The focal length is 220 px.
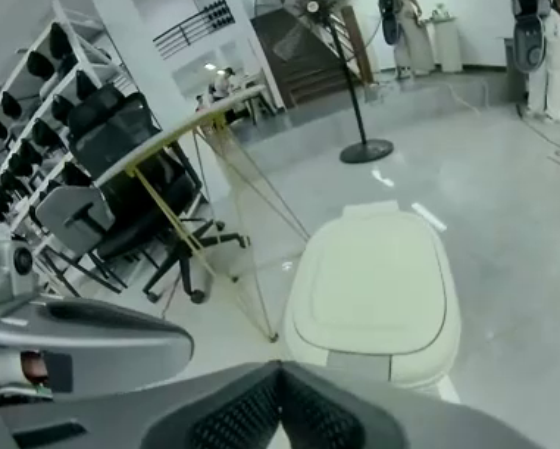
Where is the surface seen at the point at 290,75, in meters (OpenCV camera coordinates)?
(0.150, -2.396, 3.271)

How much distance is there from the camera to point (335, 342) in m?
0.217

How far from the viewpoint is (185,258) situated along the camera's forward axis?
1111 millimetres

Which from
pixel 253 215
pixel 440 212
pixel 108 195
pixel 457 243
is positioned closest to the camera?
pixel 457 243

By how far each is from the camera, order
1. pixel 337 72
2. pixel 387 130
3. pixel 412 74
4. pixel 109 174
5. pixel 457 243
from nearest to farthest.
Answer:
pixel 109 174 < pixel 457 243 < pixel 387 130 < pixel 412 74 < pixel 337 72

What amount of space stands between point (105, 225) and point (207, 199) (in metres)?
1.046

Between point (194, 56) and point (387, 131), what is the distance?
577.8 cm

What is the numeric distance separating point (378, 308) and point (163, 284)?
1322 mm

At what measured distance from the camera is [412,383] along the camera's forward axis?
15.9cm

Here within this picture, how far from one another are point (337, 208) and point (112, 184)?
124.3cm

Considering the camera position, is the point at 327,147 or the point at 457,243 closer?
the point at 457,243

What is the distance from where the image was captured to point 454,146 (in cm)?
124.4

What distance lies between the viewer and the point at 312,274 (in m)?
0.312

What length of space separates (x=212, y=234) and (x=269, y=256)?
1.743 feet

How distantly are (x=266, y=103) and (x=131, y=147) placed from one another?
271.7 centimetres

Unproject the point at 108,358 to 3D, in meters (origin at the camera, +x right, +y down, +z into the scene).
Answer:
(-0.088, 0.064, 0.083)

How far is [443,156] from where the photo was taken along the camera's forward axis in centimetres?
119.3

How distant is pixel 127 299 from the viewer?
128.8 cm

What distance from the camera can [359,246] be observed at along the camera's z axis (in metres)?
0.320

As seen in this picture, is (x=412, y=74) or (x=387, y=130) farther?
(x=412, y=74)

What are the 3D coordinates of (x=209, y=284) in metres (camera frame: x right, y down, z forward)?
(-0.356, 0.297, 1.054)

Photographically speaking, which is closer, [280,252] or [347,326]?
[347,326]

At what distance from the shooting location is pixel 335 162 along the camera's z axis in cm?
165.0
